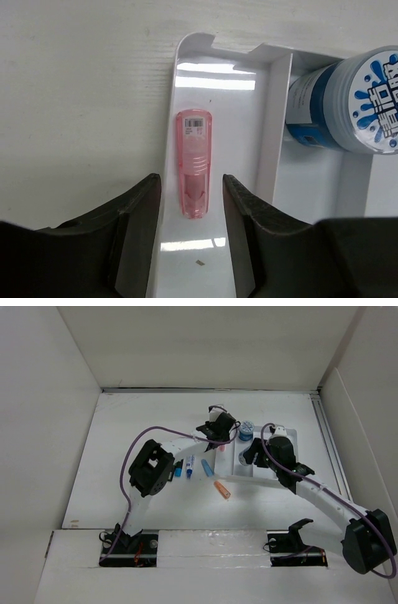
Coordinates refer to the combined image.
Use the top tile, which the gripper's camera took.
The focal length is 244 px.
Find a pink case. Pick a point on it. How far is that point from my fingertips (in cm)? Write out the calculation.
Where the fingertips would meet: pixel (191, 179), depth ~ 14.9 cm
Pink case: pixel (193, 163), depth ~ 18.2 cm
Ahead = object depth - fingertip depth = 18.2 - 14.9 = 3.3 cm
Right of the fingertips ~ 0.1 cm
Down from the fingertips ~ -0.8 cm
Distance = sqrt(ahead**2 + right**2 + down**2) = sqrt(3.3**2 + 0.1**2 + (-0.8)**2) = 3.4 cm
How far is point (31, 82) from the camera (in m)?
0.17
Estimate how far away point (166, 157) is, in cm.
19.4
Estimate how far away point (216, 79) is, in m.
0.20
